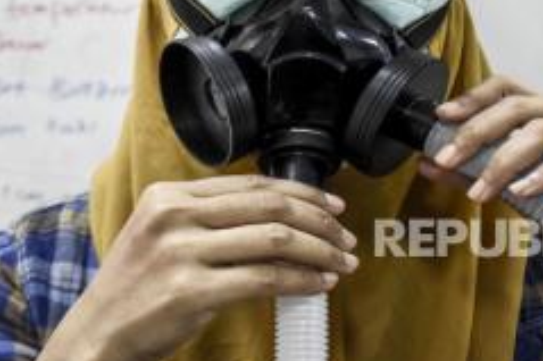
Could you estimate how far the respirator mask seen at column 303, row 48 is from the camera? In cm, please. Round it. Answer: It's about 49 cm away.
